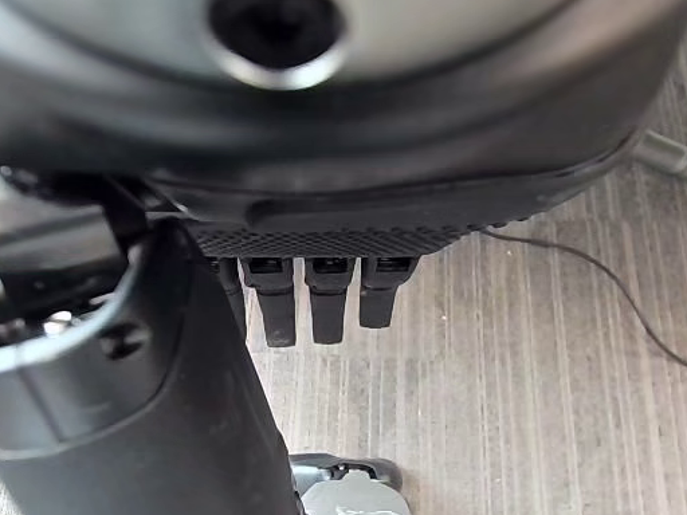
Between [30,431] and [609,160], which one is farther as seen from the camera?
[609,160]

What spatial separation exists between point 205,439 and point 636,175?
0.802 m

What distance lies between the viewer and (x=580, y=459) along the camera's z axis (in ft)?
1.863

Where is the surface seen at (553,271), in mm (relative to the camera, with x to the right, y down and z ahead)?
(321, 24, 647)

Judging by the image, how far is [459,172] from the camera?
64 mm

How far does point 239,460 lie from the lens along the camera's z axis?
7.2 centimetres

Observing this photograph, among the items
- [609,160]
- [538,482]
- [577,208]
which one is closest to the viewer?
[609,160]

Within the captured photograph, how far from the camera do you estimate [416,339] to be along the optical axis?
62.8 cm

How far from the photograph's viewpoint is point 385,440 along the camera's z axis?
588 mm

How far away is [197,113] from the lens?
5.1 centimetres

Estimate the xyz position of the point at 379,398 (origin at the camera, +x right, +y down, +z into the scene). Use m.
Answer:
(0.054, 0.216, 0.606)

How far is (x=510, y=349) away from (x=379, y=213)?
61.5cm

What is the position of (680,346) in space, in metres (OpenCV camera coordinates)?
(0.481, 0.129, 0.604)

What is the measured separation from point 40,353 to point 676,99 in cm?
92.4

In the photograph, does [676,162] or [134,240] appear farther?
[676,162]

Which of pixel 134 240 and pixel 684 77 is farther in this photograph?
pixel 684 77

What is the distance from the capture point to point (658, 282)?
634 millimetres

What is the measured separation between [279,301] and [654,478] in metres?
0.668

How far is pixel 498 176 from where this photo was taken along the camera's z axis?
0.066 metres

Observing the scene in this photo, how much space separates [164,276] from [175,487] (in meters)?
0.034

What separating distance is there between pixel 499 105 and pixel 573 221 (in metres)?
0.701

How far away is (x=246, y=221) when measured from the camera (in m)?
0.067

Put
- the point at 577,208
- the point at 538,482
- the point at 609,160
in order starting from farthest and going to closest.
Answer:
the point at 577,208
the point at 538,482
the point at 609,160
